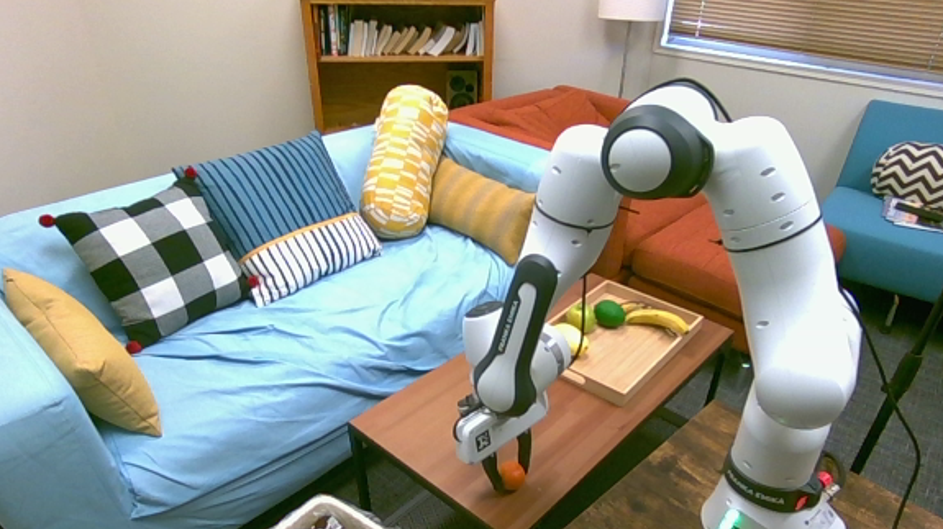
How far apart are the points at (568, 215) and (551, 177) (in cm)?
5.4
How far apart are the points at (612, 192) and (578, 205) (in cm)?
4.7
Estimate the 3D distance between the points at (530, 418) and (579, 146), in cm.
51.9
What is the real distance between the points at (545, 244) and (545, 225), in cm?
2.6
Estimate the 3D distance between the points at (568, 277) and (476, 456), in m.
0.374
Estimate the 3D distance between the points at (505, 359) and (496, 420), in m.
0.208
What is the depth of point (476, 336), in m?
1.036
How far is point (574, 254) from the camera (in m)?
0.869
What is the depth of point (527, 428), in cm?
116.8
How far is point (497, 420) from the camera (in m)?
1.111
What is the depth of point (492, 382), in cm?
94.7
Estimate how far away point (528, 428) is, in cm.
118.1
